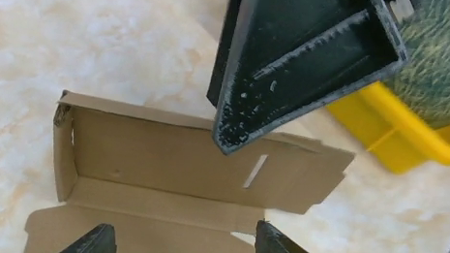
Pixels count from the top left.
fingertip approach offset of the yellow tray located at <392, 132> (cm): 15
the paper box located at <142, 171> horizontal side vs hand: left
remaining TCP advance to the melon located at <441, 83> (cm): 15
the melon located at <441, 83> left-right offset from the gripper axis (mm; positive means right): 186
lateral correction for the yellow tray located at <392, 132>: right
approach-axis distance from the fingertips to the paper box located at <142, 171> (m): 0.10
